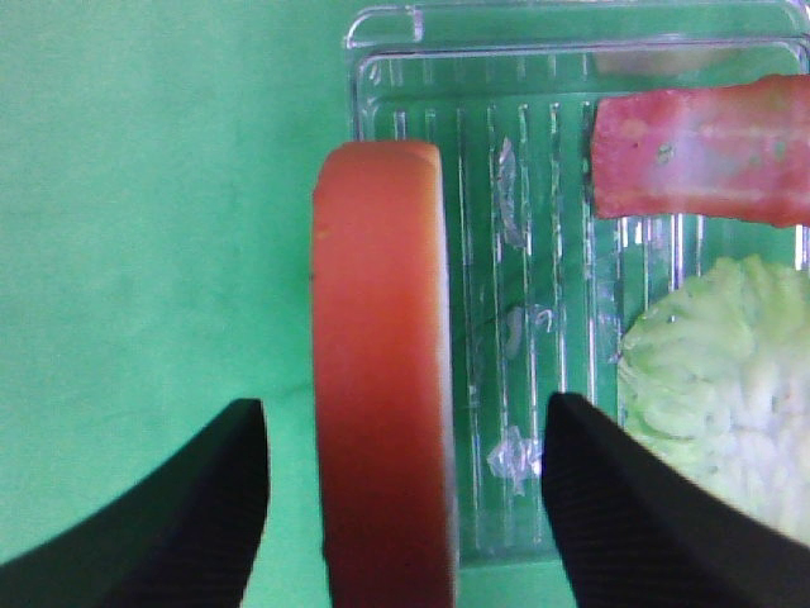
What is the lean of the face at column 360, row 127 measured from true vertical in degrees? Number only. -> 90
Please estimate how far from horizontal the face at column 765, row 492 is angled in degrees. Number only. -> 81
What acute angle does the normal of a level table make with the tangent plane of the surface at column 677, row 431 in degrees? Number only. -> 62
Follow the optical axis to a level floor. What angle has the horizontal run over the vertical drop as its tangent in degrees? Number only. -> 11
